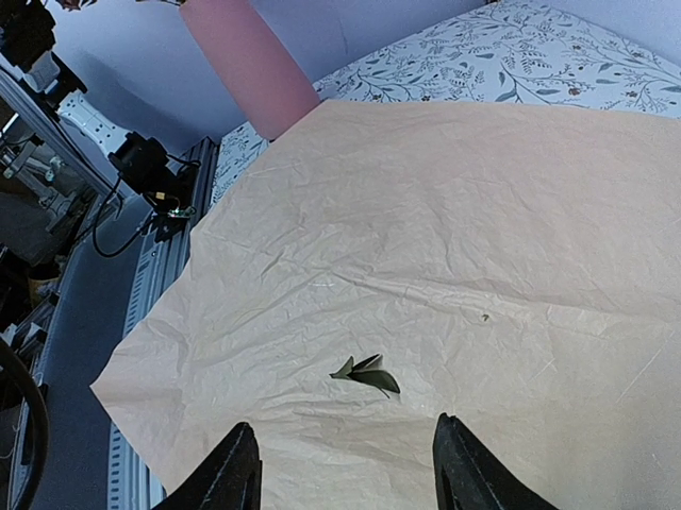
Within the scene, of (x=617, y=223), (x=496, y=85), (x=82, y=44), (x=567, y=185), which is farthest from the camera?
(x=82, y=44)

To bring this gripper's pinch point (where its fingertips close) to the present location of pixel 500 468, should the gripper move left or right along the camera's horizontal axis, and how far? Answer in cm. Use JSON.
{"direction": "right", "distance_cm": 3.3}

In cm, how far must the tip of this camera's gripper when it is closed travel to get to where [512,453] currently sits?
14.6

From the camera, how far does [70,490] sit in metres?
0.33

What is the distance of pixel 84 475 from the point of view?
0.33 metres

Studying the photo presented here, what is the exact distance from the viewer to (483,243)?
0.29m

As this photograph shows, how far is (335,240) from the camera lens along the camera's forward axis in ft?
1.19

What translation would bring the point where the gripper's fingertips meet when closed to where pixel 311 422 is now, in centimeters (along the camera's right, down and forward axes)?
(-2.4, 7.0, 15.0)

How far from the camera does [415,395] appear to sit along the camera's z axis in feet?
0.78

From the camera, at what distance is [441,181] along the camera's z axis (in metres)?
0.35

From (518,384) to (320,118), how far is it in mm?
422

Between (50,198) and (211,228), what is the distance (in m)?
1.22

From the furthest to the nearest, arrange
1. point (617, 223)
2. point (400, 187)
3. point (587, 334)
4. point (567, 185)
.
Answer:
point (400, 187)
point (567, 185)
point (617, 223)
point (587, 334)

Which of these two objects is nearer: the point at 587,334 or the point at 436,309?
the point at 587,334

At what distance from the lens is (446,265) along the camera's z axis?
0.970 feet

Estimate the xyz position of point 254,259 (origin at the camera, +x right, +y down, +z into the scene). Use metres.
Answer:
(-0.097, 0.007, 0.393)

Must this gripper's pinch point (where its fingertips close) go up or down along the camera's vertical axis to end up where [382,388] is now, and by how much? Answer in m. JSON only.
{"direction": "down", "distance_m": 0.046}

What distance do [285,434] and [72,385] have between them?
1.566 ft

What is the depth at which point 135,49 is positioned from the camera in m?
0.59

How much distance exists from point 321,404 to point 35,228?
1.59 m

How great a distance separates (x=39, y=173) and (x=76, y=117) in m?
0.86

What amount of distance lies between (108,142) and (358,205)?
1.487 feet

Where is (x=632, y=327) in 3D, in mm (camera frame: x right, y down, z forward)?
(198, 51, 189)

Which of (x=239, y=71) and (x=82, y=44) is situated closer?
(x=239, y=71)

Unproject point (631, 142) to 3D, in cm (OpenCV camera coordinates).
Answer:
(28.6, -10.9, 26.9)

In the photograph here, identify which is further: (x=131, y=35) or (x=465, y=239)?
(x=131, y=35)

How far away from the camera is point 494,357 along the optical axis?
0.23 metres
